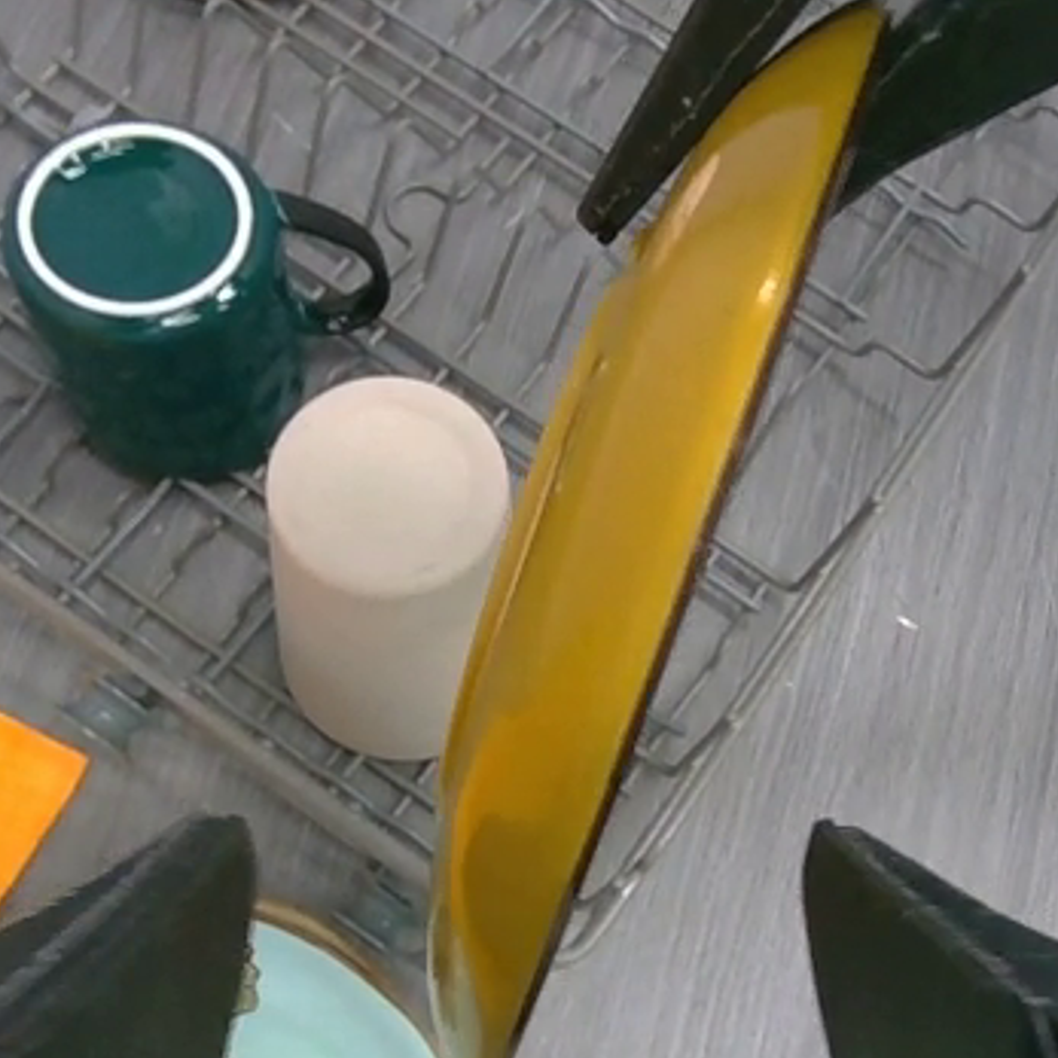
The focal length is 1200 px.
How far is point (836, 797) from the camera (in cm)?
43.8
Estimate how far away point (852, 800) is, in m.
0.438
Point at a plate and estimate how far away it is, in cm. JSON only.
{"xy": [660, 394], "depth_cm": 10.6}
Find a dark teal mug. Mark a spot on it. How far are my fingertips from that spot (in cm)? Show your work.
Where the fingertips would meet: pixel (524, 845), depth ≈ 14.9 cm
Dark teal mug: pixel (138, 233), depth ≈ 35.7 cm
Forward = object depth − fingertip depth = 35.7 − 14.9 = 20.8 cm
Right of the fingertips ≈ -12.1 cm
Down from the fingertips ≈ -15.8 cm
Total distance = √(forward² + right² + down²) = √(20.8² + (-12.1)² + (-15.8)²) = 28.8 cm
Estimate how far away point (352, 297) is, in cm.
43.0
